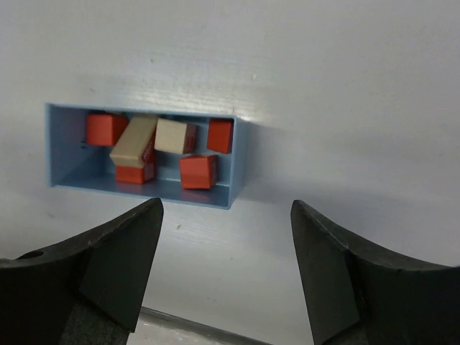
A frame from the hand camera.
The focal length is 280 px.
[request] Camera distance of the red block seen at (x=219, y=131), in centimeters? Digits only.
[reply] 26.9
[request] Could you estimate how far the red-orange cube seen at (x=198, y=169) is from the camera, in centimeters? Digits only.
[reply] 26.6
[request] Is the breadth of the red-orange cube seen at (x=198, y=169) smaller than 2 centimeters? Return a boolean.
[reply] False
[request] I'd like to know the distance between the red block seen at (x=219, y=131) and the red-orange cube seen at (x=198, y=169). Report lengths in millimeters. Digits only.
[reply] 41
